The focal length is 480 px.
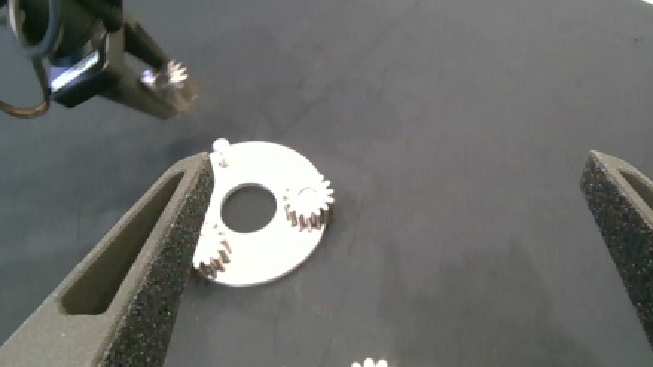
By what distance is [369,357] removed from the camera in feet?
1.193

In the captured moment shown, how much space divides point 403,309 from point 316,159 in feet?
0.528

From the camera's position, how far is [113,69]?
1.110 feet

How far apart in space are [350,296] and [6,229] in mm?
304

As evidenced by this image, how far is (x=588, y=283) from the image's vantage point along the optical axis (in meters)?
0.386

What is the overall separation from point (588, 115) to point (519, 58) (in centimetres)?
9.5

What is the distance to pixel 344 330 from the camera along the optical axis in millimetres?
375

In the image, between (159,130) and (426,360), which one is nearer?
(426,360)

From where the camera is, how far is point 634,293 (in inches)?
3.86

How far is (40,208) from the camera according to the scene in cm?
44.1

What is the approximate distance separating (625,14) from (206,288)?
55.2 cm

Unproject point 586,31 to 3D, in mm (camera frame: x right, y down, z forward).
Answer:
(296, -173, 533)

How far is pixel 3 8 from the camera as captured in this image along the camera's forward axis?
0.990 ft

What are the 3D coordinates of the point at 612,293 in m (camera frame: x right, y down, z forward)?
(0.235, 0.091, 0.381)

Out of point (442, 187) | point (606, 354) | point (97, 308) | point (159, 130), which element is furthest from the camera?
point (159, 130)

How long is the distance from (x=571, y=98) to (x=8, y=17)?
1.579 feet

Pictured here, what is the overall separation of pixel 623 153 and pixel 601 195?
15.92 inches

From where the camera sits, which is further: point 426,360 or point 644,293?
point 426,360

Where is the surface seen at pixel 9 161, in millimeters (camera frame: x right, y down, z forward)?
(-298, -21, 469)

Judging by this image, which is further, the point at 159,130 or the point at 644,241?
the point at 159,130

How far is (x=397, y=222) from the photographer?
1.381 ft

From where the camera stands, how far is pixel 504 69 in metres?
0.508

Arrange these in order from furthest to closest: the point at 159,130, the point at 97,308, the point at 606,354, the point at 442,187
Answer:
the point at 159,130
the point at 442,187
the point at 606,354
the point at 97,308
